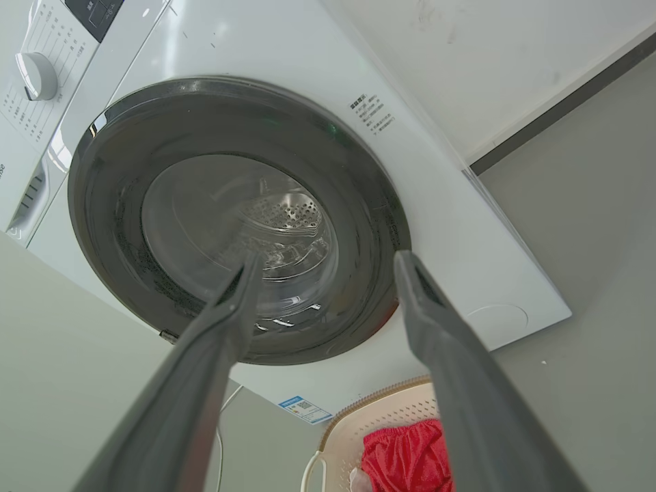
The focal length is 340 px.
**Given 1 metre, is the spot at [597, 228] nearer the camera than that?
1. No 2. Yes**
2. Yes

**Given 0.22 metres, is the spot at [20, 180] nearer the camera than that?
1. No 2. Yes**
1. No

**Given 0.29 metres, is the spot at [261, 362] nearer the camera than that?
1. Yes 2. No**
2. No

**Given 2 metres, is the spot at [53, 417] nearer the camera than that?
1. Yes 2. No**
1. Yes

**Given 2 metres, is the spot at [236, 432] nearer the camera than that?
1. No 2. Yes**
2. Yes

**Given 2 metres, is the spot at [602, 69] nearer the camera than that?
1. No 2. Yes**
2. Yes

